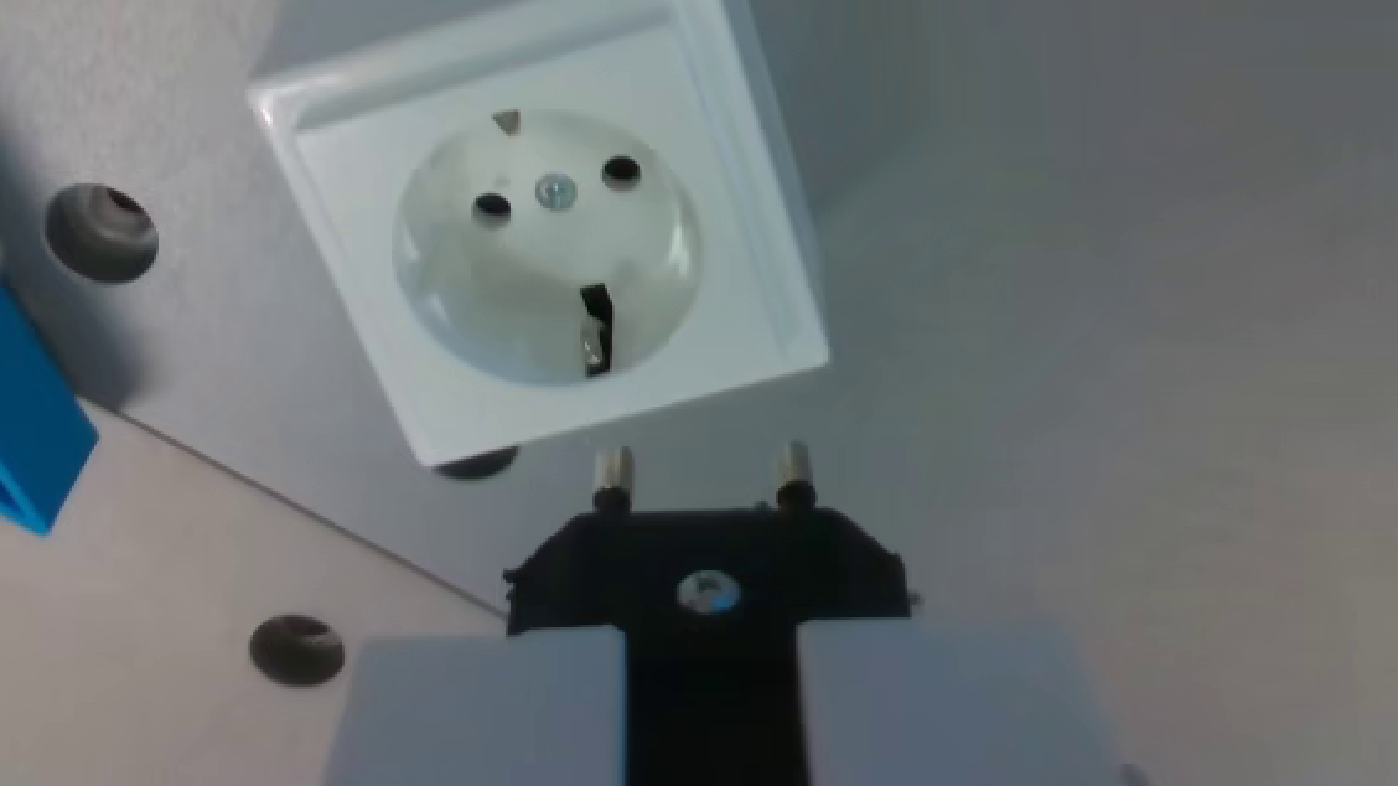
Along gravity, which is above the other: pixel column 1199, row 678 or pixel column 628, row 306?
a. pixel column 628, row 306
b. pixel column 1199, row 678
a
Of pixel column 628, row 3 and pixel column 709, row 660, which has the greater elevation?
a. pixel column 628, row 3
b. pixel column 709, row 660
b
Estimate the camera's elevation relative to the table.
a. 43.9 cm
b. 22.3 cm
b
